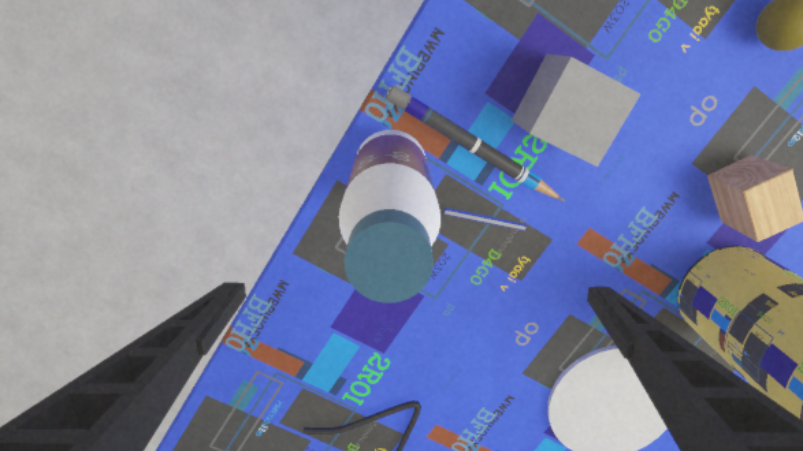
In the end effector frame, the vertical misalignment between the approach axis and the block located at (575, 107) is 4 cm up.
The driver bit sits 16 cm from the gripper's fingertips.
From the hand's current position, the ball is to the right.
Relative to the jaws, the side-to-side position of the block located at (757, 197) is 19 cm to the right.
